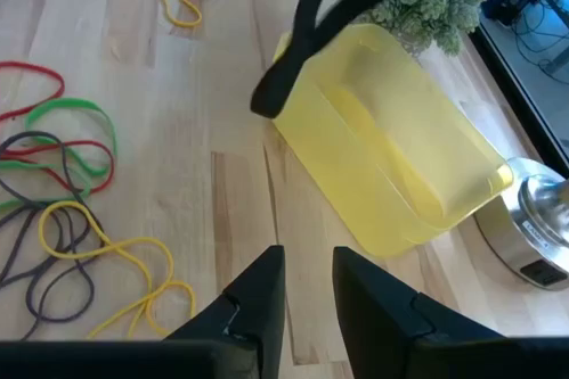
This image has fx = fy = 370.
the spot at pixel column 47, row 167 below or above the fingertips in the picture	Above.
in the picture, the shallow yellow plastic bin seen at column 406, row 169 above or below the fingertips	Above.
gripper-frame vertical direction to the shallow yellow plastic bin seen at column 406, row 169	Down.
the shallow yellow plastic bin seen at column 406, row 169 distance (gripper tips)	26.3 centimetres.
